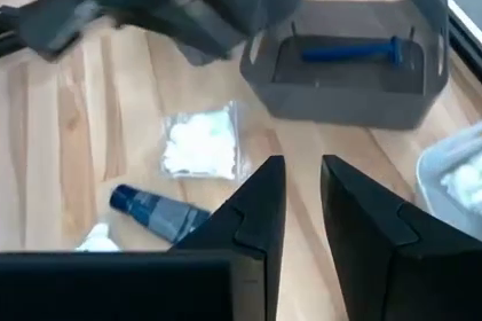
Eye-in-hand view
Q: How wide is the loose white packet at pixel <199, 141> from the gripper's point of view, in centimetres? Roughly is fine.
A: 8 cm.
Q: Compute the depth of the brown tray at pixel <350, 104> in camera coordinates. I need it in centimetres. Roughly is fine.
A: 36 cm.
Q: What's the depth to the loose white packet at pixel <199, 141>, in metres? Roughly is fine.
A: 0.41 m.
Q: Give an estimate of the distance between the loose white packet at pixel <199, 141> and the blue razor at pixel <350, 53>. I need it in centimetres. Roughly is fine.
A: 20 cm.
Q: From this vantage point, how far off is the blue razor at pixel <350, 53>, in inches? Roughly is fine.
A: 17 in.
